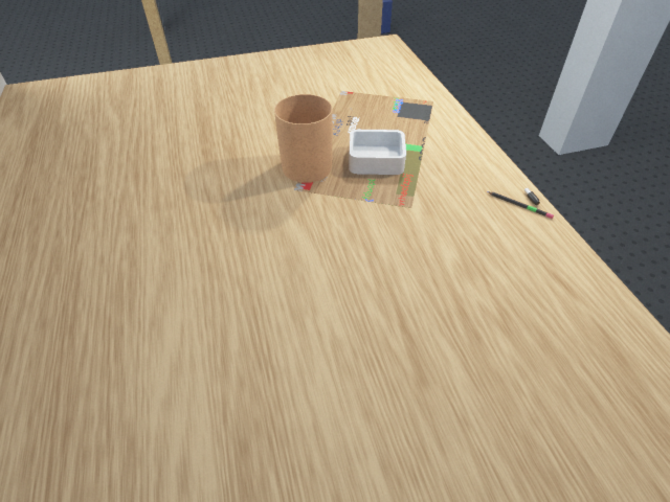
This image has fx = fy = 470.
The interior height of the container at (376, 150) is 33mm.
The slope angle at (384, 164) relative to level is 90 degrees.
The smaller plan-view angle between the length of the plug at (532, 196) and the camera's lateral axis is 75 degrees.
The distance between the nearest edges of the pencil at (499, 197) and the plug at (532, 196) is 10mm.
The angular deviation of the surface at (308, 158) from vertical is 2 degrees.
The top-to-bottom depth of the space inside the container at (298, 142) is 124mm.
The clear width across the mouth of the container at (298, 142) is 99mm.
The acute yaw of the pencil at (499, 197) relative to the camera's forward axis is 54 degrees.
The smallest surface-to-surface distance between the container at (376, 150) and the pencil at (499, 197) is 158mm.
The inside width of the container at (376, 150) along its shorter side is 82mm.
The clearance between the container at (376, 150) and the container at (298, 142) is 32mm.
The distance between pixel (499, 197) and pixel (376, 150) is 258mm.
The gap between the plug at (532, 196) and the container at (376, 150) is 221mm.
